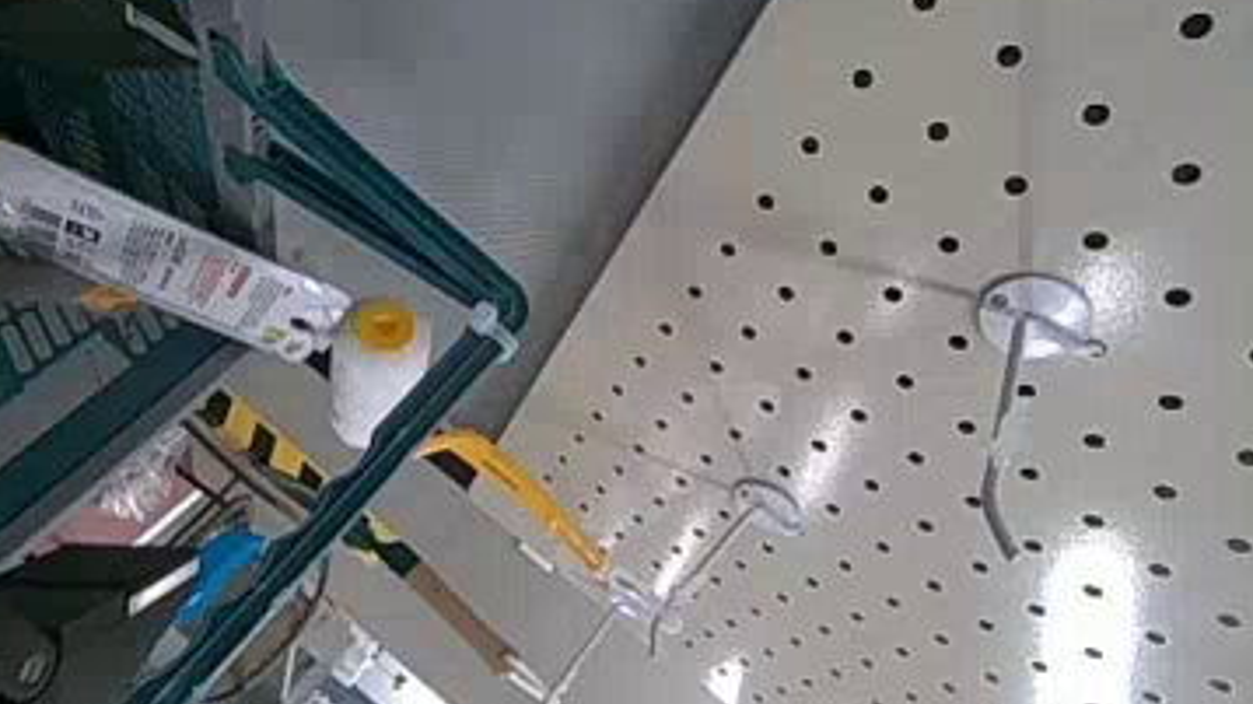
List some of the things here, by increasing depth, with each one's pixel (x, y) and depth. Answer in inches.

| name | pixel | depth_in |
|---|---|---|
| metal pegboard hook | [1030, 316] | 10.0 |
| white paint roller | [383, 348] | 12.4 |
| yellow handle tool | [477, 450] | 13.8 |
| metal pegboard hook | [761, 502] | 15.1 |

